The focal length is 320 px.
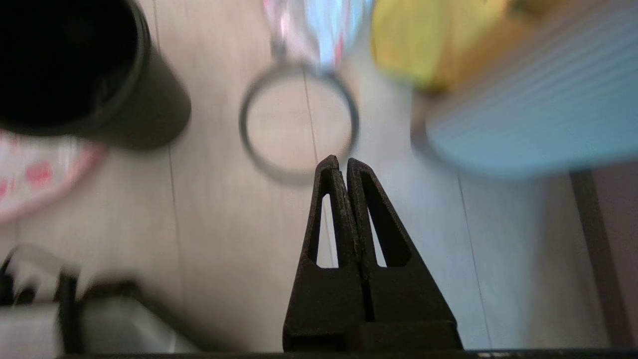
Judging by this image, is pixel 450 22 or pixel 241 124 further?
pixel 241 124

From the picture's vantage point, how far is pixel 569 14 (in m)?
0.30

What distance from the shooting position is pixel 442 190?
71.1 cm

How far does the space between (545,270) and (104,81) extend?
105.1 cm

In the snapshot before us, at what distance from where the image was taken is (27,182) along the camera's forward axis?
1.895 feet

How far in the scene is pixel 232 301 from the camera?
2.108 feet

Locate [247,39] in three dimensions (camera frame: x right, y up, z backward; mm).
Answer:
(-164, 312, -685)

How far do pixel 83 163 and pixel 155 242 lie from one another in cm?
20.5

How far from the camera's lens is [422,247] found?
700mm

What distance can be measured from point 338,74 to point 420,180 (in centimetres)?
29.8

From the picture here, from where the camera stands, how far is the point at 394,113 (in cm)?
70.2

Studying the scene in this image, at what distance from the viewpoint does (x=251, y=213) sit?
662 millimetres

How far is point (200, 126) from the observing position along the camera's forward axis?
66.5 centimetres

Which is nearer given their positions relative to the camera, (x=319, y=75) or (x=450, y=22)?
(x=450, y=22)

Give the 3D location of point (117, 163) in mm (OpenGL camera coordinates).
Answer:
(-423, 38, -644)

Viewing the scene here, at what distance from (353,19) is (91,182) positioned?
61.5 cm

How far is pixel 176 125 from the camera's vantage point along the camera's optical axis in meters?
0.60

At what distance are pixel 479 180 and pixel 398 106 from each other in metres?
0.26

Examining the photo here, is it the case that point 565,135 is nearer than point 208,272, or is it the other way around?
point 565,135

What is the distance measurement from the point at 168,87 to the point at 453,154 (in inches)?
20.07

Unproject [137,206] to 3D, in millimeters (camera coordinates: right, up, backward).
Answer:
(-379, -51, -641)
